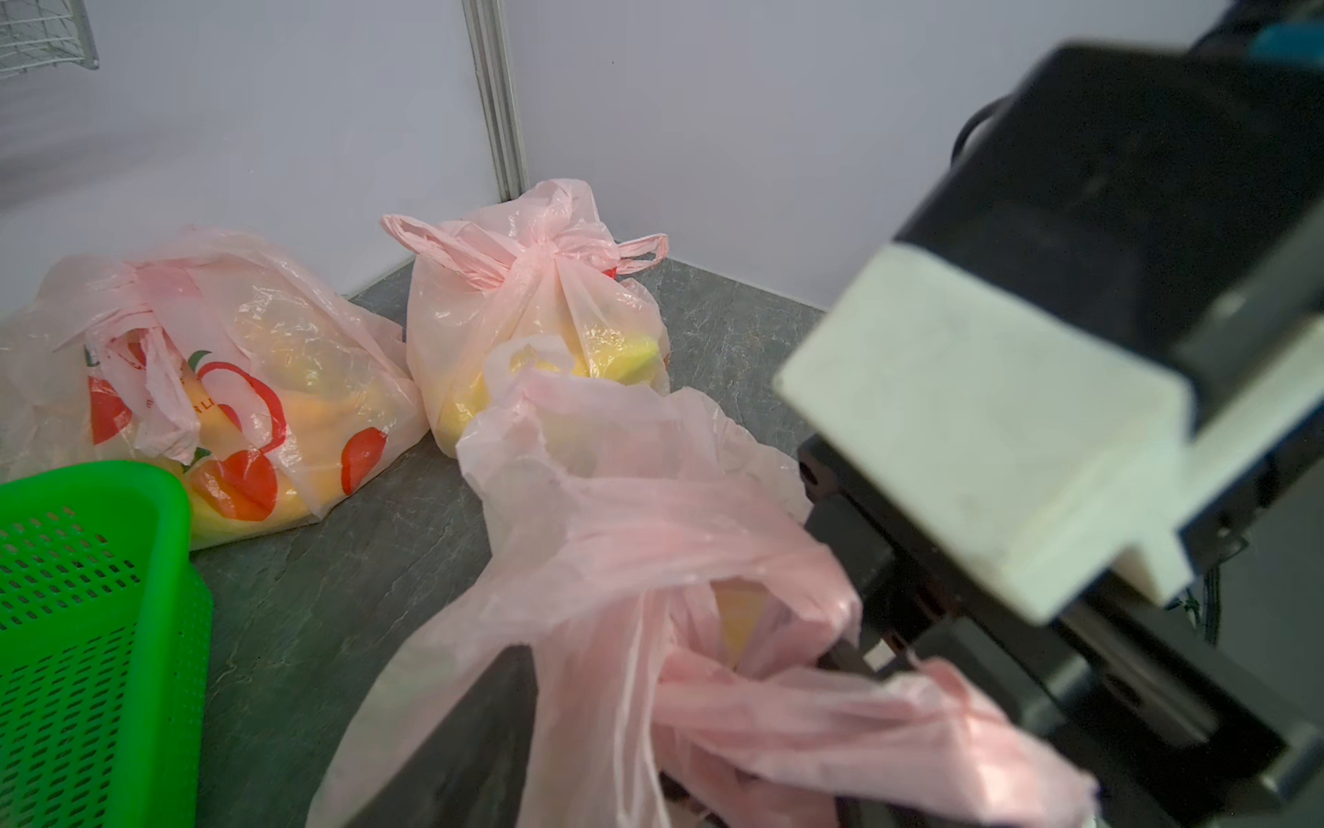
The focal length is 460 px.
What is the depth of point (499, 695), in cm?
7.8
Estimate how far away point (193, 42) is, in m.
0.40
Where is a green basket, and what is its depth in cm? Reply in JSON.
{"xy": [117, 547], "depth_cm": 29.6}
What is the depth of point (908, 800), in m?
0.06
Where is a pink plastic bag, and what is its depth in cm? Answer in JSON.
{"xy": [517, 271], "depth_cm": 34.9}
